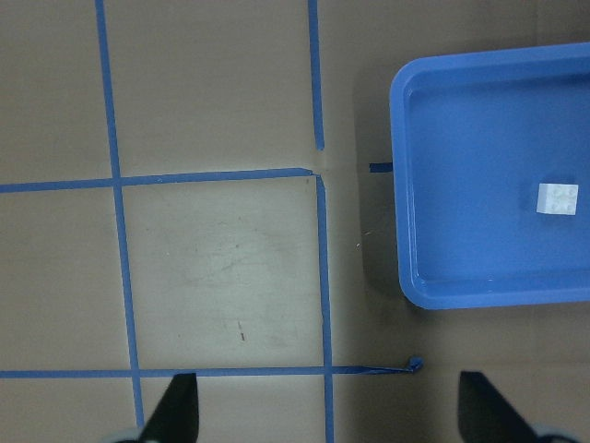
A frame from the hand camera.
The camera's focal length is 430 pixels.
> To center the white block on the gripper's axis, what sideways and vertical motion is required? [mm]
Right by 263 mm and up by 50 mm.
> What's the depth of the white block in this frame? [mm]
455 mm.
